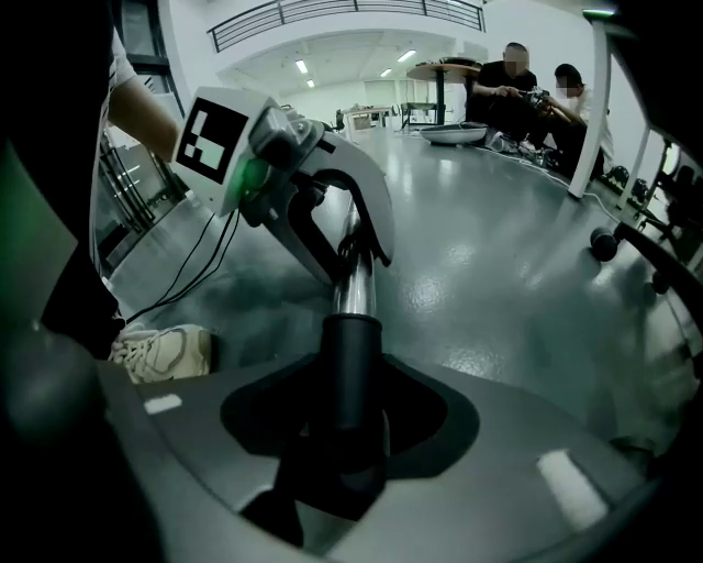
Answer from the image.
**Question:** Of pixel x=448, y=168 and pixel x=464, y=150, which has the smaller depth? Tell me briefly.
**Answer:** Pixel x=448, y=168, it seems.

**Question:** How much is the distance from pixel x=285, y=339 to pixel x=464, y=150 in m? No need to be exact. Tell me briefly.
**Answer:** Approximately 1.22 meters.

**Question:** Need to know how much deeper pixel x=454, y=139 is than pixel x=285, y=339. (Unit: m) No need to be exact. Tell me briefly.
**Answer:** That's about 0.53 meters.

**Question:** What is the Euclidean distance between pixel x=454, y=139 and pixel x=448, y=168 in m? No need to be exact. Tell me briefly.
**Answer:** Best guess: 0.54 meters.

